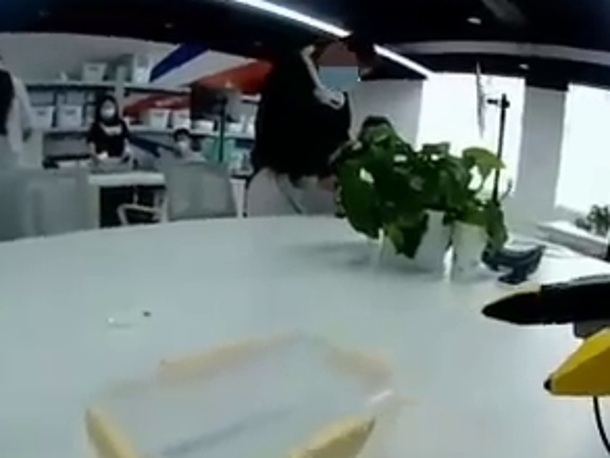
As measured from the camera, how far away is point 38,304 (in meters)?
0.50

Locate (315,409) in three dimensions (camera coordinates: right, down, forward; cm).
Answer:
(0.9, 14.6, 33.9)

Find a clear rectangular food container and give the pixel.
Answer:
(238, 423)

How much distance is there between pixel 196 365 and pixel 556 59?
645.2 centimetres

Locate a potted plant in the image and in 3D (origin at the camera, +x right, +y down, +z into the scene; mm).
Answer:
[419,194], at (213, -69, 811)

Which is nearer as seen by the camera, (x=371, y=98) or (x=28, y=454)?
(x=28, y=454)

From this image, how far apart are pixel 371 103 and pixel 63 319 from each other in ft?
21.97

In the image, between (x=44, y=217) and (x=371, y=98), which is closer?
(x=44, y=217)

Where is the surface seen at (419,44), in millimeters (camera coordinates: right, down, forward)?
(1614, -2717, 5832)

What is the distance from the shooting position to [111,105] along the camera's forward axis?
14.412 ft

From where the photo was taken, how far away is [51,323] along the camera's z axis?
447 millimetres

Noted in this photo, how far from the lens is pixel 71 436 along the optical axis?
259 millimetres

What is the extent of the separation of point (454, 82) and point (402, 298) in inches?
237.41

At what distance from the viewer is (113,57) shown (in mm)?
5153

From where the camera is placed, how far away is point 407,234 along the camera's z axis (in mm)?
860

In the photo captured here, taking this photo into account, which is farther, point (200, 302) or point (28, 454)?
point (200, 302)

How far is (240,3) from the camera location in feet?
15.41

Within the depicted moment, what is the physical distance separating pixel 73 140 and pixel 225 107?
192.6 centimetres

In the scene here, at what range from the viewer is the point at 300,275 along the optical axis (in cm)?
75.0
